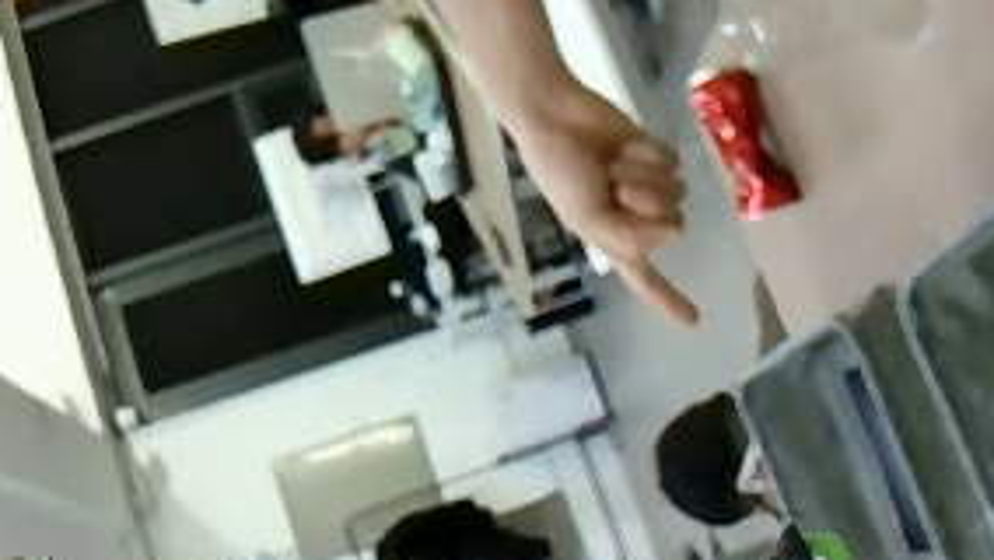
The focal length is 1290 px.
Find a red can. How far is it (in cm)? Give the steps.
Location: (722, 96)
Edges: (714, 69), (770, 208)
Span in the image = √((770 − 714)² + (208 − 69)²) = 150 px
True span ≈ 12.0 cm
Distance = focal length × true span ÷ span in the image = 1290 × 12.0 ÷ 150 = 103.2 cm
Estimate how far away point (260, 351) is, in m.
5.625
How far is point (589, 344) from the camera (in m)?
5.673
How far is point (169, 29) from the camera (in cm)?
559.2
